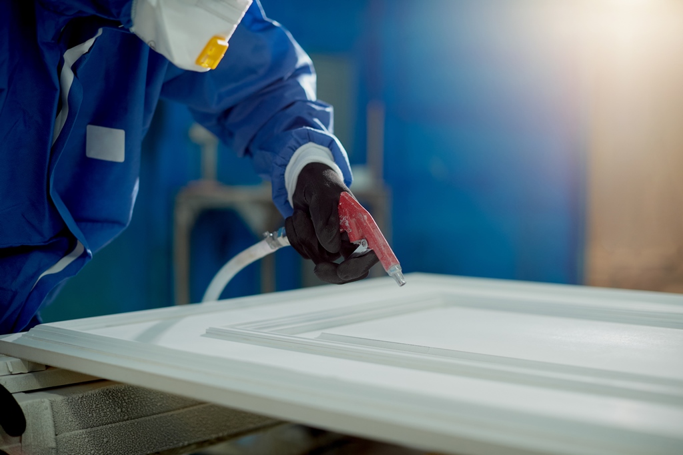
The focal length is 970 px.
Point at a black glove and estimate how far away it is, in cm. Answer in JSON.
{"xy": [324, 227], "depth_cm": 99.6}
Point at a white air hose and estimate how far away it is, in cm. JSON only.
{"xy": [244, 262], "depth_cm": 111.9}
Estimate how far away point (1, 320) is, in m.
0.958
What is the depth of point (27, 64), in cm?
95.4
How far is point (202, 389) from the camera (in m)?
0.740
